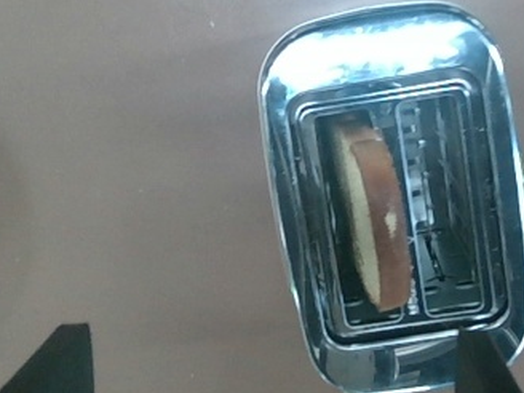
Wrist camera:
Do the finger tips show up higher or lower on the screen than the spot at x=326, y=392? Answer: higher
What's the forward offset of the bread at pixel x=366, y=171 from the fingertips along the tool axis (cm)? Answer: 18.0 cm
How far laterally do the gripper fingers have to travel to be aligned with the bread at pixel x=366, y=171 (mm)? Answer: right 37 mm
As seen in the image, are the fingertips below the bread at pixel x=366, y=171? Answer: yes
